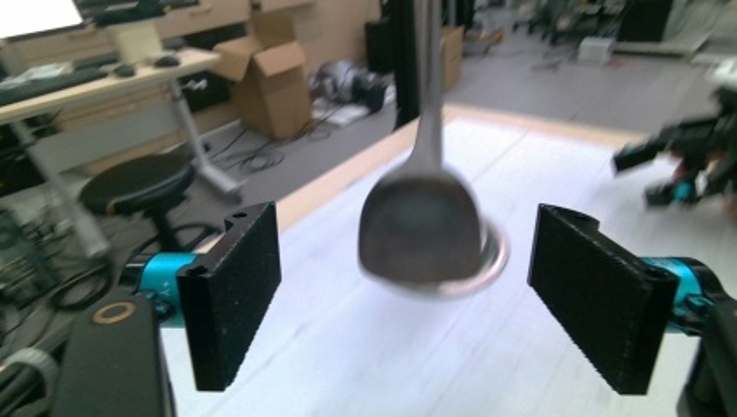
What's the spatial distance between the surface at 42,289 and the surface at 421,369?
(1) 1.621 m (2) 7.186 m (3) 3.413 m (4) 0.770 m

1

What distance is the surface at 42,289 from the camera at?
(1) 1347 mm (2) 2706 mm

1

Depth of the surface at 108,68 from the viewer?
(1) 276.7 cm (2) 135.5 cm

2

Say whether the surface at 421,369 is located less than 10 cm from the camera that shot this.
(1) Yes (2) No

2

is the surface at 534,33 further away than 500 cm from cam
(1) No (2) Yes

1

